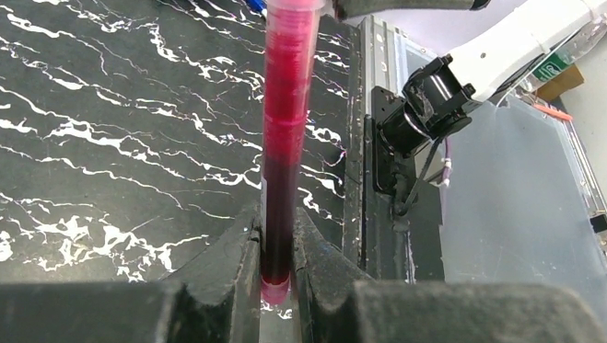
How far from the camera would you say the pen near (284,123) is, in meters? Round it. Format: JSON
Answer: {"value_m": 0.09}
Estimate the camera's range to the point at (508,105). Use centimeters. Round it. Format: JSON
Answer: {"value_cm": 86}
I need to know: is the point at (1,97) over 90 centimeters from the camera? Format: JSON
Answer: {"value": false}
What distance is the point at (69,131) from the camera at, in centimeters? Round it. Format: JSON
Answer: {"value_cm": 38}
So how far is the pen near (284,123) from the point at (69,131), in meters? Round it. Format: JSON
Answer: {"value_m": 0.37}
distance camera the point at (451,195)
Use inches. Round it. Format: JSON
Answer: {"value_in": 24}
